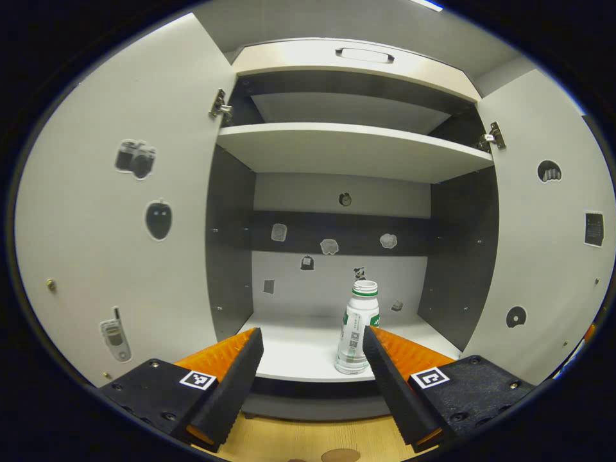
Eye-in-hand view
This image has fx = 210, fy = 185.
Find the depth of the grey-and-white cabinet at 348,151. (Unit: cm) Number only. 34.9
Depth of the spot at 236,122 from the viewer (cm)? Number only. 32.0
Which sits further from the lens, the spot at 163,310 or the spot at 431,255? spot at 431,255
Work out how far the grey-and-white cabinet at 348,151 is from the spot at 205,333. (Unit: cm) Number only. 41.5
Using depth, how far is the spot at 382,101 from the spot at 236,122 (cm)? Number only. 31.4
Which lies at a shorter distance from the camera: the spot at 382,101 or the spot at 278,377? spot at 278,377
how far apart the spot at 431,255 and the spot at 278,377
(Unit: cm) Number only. 50.3
